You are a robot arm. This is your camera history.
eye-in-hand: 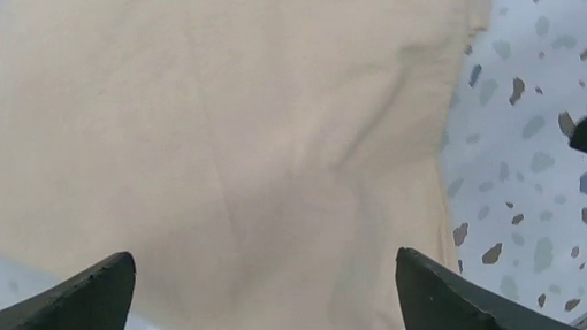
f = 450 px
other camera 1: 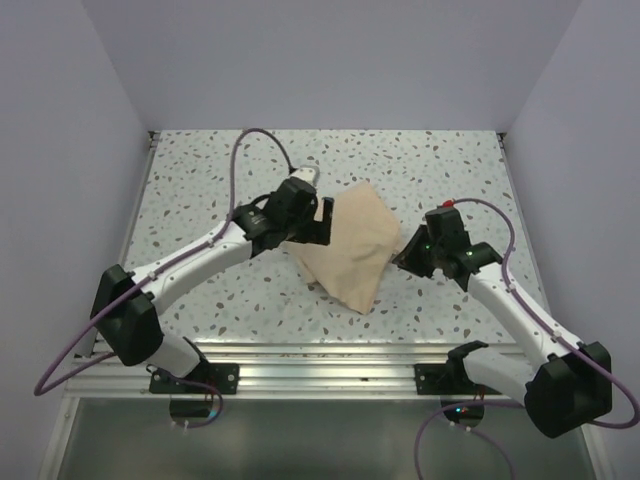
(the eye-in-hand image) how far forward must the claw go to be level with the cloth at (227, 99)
Around 11.1 centimetres to go.
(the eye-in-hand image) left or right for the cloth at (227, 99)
The answer is left.
